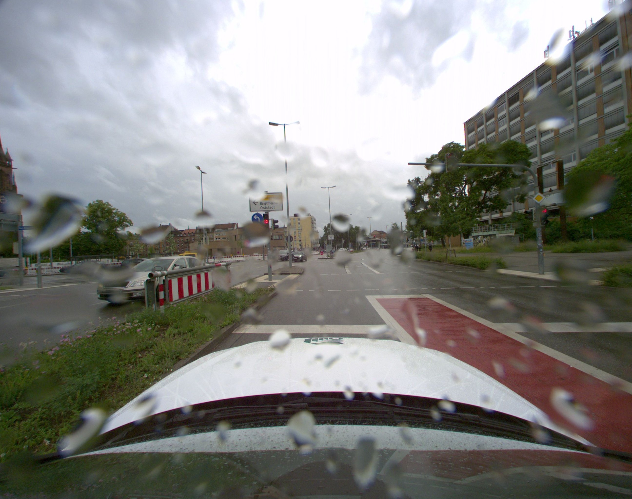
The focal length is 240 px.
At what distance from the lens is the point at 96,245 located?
72.8 meters

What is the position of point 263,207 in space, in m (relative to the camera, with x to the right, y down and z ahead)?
(-2.93, -2.03, 12.14)

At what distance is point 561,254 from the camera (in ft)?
62.8

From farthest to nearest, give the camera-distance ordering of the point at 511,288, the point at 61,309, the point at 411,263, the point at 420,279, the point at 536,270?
1. the point at 411,263
2. the point at 536,270
3. the point at 420,279
4. the point at 511,288
5. the point at 61,309

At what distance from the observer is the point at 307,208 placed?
1239 cm

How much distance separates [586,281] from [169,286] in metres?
13.9

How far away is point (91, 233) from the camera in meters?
70.2

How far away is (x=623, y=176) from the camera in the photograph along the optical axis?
10.2 metres

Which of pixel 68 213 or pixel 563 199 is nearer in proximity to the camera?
pixel 563 199

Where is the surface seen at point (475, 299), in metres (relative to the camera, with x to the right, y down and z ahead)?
(4.42, 1.43, 6.74)

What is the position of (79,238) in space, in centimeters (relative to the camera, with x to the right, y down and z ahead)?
(-7350, -294, 7223)

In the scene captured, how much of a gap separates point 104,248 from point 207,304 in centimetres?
9930

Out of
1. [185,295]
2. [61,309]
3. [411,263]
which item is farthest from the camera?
[411,263]

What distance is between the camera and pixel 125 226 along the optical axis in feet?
258

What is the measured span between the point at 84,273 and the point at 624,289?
144 feet

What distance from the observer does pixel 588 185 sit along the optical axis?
1319 centimetres

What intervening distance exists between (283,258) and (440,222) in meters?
22.3

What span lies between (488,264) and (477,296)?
30.8ft

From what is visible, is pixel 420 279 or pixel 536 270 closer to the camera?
pixel 420 279

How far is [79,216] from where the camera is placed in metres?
74.8

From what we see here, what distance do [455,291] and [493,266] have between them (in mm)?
8827

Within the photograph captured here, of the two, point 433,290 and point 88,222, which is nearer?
point 433,290

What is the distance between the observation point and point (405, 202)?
173ft
